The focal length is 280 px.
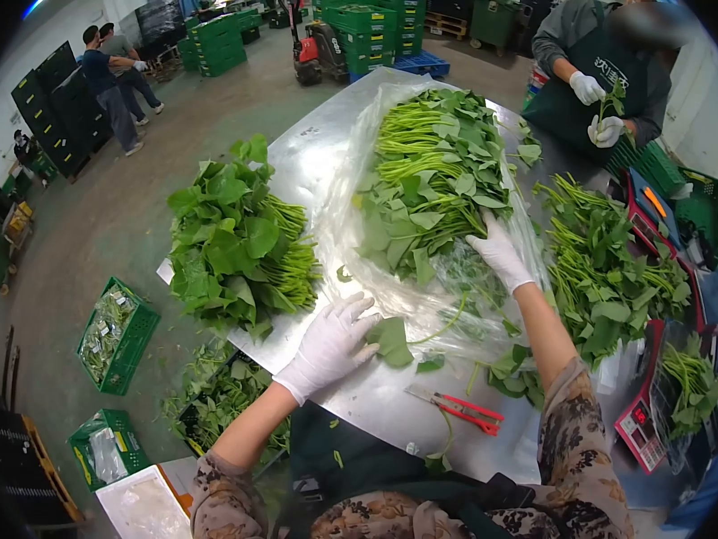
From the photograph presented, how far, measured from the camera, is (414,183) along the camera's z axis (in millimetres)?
446

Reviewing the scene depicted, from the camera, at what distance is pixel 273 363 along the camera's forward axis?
0.44 m

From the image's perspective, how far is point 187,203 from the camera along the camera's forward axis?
13.92 inches

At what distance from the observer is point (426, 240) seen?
48.7 cm

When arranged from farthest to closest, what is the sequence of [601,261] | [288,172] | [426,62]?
[426,62], [288,172], [601,261]

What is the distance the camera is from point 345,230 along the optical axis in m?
0.55

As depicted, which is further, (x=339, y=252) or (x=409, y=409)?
(x=339, y=252)

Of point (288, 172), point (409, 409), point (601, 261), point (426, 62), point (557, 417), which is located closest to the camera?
point (557, 417)

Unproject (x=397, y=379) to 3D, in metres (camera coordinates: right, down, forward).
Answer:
(0.062, 0.178, 0.420)

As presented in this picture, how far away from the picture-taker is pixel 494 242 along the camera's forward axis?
0.42m

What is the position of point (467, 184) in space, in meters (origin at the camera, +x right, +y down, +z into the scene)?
(0.188, -0.148, 0.435)

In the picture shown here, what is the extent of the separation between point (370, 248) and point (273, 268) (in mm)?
174

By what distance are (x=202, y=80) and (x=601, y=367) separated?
150.56 inches

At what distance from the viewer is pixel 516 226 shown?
53.4 centimetres

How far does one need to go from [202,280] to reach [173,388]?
3.660 feet

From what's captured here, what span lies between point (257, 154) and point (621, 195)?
3.987 ft

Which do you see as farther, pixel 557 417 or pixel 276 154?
pixel 276 154

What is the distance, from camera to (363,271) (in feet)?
1.62

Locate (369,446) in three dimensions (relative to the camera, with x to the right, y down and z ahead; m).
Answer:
(0.016, 0.291, 0.386)

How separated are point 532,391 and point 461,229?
340 mm

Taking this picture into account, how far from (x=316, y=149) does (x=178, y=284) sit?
48.7 cm

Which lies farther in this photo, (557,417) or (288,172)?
(288,172)

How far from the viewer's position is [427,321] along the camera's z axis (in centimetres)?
46.0
